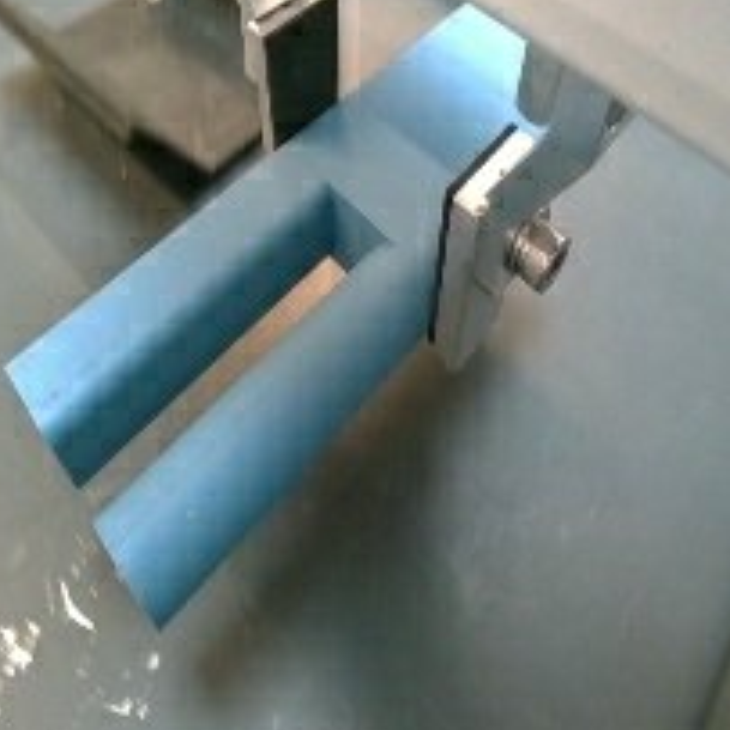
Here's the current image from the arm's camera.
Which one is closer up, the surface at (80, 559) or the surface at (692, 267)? the surface at (80, 559)
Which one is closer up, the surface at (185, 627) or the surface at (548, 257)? the surface at (548, 257)
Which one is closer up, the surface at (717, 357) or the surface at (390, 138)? the surface at (390, 138)
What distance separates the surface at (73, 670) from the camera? 5.6 inches
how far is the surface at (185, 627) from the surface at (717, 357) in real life 7.1 inches
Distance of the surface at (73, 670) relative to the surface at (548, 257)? 5.4 inches
